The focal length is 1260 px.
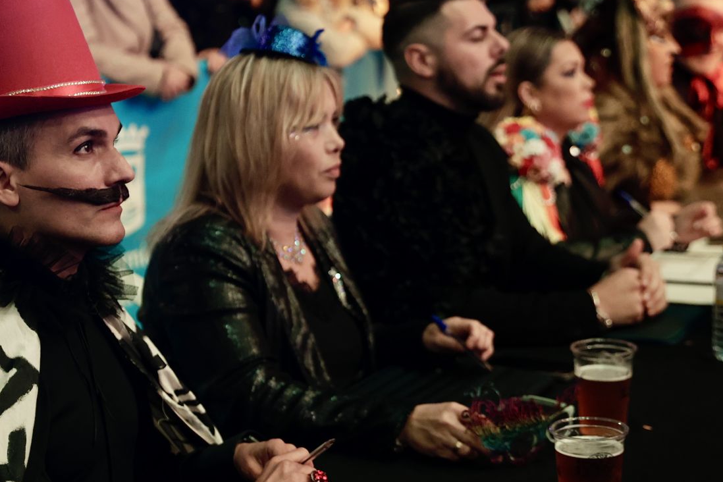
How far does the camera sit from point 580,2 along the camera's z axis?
323 inches

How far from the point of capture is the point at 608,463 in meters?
1.72

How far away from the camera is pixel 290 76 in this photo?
246cm

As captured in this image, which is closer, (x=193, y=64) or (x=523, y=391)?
(x=523, y=391)

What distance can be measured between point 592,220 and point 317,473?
2.40 m

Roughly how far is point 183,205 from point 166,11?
2512mm

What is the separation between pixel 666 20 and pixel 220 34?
1.81 m

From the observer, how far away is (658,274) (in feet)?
9.79

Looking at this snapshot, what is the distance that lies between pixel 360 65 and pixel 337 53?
28 cm

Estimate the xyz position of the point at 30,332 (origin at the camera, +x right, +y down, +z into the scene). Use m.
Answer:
(-0.44, 0.12, 1.67)

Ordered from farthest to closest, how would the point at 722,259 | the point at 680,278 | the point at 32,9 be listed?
the point at 680,278, the point at 722,259, the point at 32,9

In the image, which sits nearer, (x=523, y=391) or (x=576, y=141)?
(x=523, y=391)

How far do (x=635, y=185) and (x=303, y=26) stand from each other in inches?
65.5

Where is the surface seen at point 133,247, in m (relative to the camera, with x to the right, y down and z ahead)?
(-0.82, 0.02, 4.50)

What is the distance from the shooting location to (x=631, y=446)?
7.04 ft

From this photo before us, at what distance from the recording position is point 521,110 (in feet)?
13.0

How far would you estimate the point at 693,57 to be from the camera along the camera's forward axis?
5.18 metres

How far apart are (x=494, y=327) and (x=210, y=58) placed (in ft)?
7.76

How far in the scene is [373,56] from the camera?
578cm

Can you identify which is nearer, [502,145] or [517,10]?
[502,145]

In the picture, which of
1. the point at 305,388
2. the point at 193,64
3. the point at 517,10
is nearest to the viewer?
the point at 305,388

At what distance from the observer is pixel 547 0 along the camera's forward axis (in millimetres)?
7826

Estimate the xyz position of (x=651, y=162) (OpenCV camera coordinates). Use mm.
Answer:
(1043, -281, 4554)
